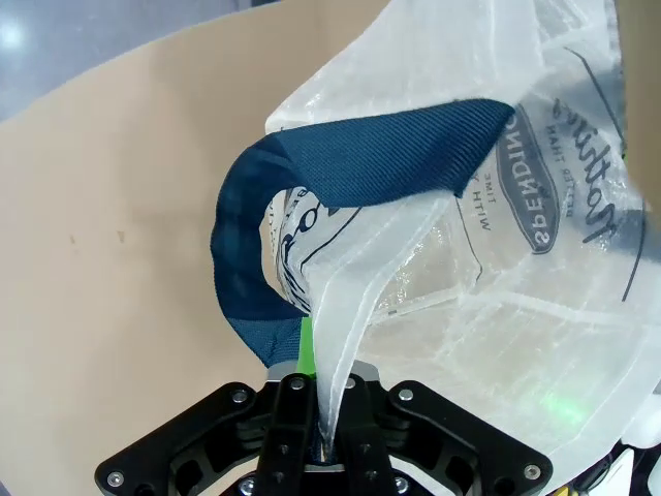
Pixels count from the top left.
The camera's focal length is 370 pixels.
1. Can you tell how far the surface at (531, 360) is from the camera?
0.223 m.
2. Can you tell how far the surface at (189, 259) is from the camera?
0.353 m.
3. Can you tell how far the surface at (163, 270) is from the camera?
0.348 m.
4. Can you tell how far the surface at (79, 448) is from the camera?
0.330 m.
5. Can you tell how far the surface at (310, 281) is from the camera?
0.141 m.
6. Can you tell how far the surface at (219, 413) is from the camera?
0.095 m.
